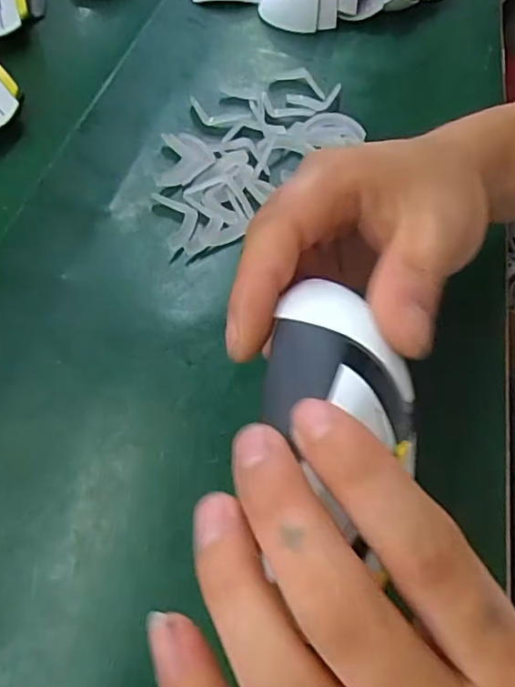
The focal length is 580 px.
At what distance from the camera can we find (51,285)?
1.068ft

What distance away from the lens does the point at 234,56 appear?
45.2 cm

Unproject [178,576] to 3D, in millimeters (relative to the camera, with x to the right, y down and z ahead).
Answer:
(-34, 100, 251)

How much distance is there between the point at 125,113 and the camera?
16.15 inches

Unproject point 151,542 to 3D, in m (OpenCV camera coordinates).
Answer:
(-0.047, 0.088, 0.258)

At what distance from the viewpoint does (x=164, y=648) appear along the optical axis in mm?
149

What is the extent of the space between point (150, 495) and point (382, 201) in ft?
0.54

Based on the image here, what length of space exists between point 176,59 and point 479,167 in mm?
281

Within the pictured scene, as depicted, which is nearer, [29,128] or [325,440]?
[325,440]

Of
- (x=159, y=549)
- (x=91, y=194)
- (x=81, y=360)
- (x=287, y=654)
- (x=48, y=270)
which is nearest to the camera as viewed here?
(x=287, y=654)

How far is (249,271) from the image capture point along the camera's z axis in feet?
0.64

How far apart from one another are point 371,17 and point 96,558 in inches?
18.64

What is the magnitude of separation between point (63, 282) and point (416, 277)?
8.10 inches

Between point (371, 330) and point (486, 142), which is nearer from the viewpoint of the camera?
point (371, 330)

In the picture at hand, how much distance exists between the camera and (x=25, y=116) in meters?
0.41

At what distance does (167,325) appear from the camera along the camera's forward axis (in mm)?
319

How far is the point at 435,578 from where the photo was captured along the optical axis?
140 millimetres

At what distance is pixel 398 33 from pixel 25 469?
46.1 centimetres

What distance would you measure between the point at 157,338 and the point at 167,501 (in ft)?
0.29

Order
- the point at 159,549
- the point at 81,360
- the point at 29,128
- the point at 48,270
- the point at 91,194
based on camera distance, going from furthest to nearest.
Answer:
the point at 29,128 > the point at 91,194 > the point at 48,270 > the point at 81,360 > the point at 159,549

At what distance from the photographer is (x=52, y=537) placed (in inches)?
10.07

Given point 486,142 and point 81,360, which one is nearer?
point 486,142

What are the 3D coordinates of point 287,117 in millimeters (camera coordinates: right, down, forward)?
(22, -164, 417)
